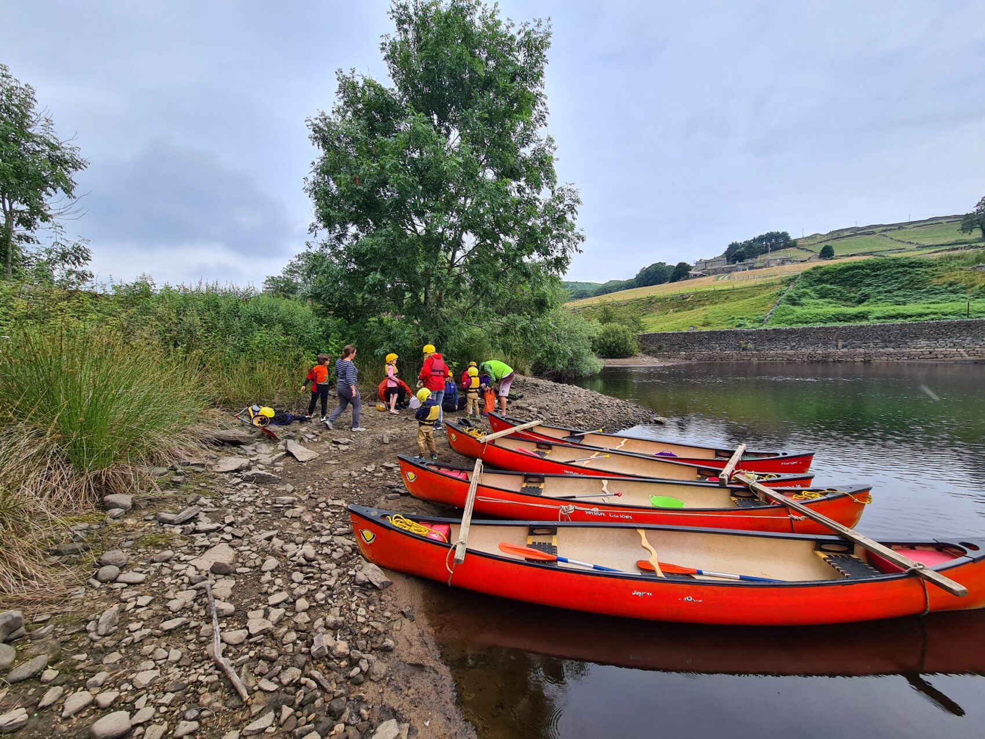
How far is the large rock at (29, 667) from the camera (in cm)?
266.0
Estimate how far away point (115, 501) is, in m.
4.418
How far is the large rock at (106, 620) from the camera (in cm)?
310.9
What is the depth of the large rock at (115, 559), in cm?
371.5
